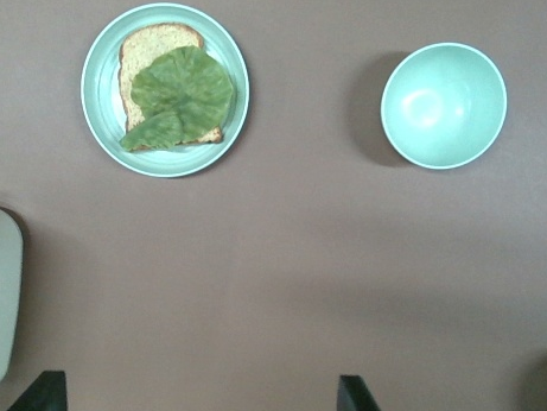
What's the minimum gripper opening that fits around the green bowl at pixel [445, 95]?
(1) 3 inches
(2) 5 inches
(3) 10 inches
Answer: (2)
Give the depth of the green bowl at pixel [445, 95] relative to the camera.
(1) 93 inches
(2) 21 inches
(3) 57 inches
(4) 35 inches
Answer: (2)
